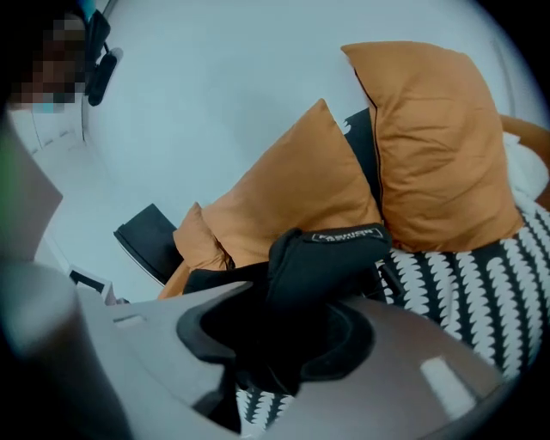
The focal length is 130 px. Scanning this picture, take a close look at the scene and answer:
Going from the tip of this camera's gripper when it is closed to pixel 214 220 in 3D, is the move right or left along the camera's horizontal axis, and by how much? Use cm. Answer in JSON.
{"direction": "left", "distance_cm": 20.2}

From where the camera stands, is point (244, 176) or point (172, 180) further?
point (172, 180)

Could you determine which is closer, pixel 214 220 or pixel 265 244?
pixel 265 244

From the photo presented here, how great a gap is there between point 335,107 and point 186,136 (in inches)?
23.19

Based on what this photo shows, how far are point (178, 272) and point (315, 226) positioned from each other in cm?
91.2

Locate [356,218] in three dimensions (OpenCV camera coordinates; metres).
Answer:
(0.175, -0.001, 0.256)

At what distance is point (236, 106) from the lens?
344 millimetres

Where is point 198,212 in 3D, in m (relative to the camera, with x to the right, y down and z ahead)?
(-0.387, -0.033, 0.594)

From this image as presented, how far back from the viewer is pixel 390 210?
232mm

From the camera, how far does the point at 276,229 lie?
0.304m

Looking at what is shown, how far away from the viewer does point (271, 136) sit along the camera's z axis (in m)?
0.385

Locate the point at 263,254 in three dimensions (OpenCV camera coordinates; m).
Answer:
(-0.034, 0.099, 0.354)

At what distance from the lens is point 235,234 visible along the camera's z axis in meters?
0.372

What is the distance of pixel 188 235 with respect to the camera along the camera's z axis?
619 millimetres

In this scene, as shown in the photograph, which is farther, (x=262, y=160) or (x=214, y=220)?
(x=214, y=220)

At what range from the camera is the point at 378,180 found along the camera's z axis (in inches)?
10.08

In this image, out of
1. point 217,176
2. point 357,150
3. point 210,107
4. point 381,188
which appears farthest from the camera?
point 217,176

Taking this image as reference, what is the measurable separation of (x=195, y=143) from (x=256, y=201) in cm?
44.4

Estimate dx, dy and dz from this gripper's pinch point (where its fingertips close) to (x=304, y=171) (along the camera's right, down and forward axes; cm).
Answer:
(6.5, -14.8, 14.1)

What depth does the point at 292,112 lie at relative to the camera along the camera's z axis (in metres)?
0.325

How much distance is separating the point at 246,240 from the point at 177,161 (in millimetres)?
574

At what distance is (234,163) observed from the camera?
480 mm

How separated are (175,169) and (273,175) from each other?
63.8 centimetres

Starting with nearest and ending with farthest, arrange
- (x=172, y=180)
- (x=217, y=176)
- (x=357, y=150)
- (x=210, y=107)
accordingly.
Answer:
(x=357, y=150), (x=210, y=107), (x=217, y=176), (x=172, y=180)

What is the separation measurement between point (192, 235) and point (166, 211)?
0.513 meters

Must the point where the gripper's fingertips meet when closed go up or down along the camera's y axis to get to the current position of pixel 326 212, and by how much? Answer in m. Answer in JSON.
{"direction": "up", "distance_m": 0.067}

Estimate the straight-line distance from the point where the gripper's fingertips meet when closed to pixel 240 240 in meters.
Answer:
0.284
